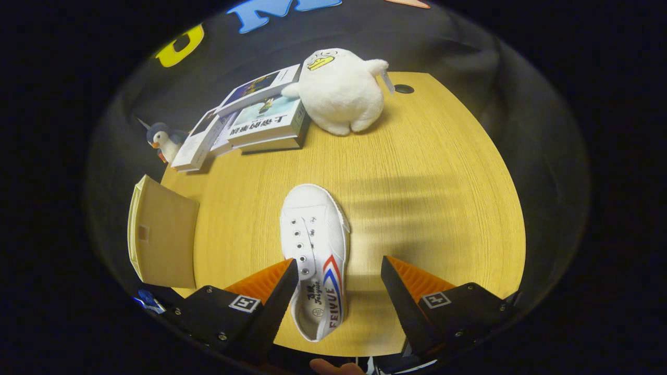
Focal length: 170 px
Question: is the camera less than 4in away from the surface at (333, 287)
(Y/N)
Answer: N

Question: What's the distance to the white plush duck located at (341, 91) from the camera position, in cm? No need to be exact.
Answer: 21cm

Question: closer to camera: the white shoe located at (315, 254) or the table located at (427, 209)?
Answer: the white shoe

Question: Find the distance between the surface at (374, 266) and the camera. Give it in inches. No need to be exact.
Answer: 8in

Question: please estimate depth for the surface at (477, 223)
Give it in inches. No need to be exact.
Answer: 8in

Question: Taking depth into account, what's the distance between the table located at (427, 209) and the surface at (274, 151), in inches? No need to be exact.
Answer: 12in

